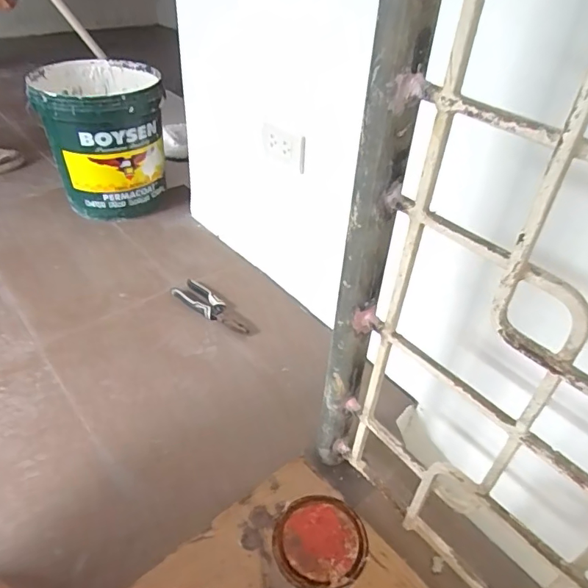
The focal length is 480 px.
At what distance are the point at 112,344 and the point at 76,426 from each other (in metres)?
0.189

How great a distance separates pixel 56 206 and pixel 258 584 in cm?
117.0

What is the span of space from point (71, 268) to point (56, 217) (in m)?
0.297

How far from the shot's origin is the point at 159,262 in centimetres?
116.8

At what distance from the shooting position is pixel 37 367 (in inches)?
34.56

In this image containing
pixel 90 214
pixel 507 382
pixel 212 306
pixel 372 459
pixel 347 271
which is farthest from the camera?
pixel 90 214

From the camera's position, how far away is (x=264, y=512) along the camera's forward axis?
67.5cm

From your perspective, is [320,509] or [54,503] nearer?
[320,509]

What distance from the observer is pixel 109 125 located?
43.52 inches

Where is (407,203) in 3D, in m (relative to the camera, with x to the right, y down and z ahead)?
(0.103, -0.083, 0.437)

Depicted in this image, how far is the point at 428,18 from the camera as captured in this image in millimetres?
355

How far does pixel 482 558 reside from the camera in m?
0.674

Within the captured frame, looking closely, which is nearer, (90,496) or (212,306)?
(90,496)

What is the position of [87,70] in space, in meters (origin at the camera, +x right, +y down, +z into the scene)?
(-0.550, -0.593, 1.279)

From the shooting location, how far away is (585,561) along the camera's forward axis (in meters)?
0.430

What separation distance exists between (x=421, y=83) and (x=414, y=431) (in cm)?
68.7

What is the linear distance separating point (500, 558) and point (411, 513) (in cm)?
17.6

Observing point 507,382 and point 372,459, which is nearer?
point 507,382

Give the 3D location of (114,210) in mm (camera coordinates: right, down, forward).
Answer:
(-478, -222, 1279)

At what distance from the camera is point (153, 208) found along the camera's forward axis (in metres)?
1.317

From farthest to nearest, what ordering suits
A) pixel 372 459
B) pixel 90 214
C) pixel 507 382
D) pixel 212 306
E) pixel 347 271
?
1. pixel 90 214
2. pixel 212 306
3. pixel 372 459
4. pixel 507 382
5. pixel 347 271

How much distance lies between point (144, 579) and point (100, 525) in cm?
10.1

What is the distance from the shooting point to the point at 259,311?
1021 millimetres
